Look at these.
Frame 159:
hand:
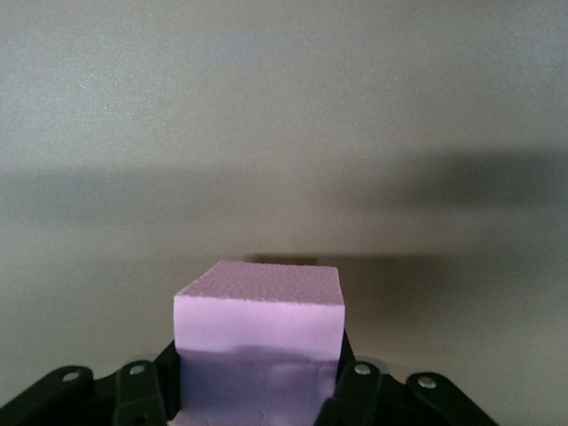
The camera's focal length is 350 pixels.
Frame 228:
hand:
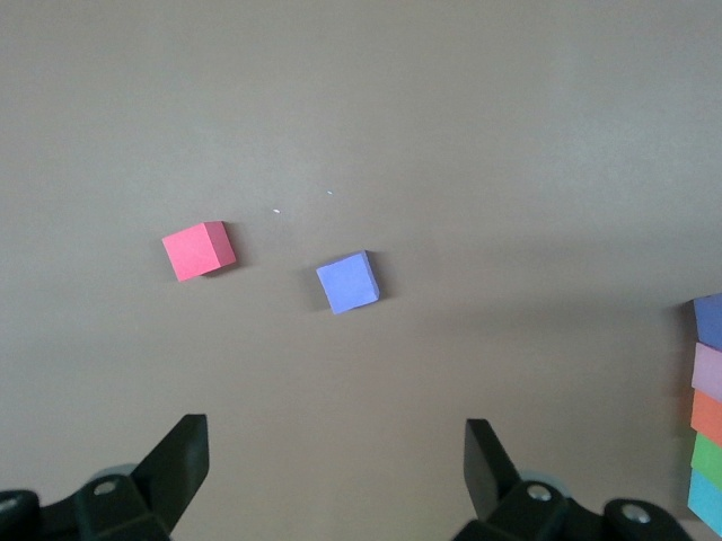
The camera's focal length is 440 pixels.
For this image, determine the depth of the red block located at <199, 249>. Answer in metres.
around 0.548 m
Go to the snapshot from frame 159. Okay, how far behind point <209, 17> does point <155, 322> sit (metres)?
around 0.038 m
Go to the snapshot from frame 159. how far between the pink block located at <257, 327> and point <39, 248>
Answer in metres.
around 0.156 m
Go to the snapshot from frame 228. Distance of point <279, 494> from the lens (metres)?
around 0.653 m
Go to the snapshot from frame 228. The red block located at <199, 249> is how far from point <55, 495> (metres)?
around 0.482 m
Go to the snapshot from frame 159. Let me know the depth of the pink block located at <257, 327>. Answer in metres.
around 0.113 m
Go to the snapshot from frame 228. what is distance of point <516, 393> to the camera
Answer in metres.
around 0.608 m
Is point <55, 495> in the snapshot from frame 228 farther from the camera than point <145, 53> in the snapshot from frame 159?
yep
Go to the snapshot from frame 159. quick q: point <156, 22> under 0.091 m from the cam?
nope
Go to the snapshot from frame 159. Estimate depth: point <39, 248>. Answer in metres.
around 0.194 m
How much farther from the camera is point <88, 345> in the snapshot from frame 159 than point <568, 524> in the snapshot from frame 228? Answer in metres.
0.110 m
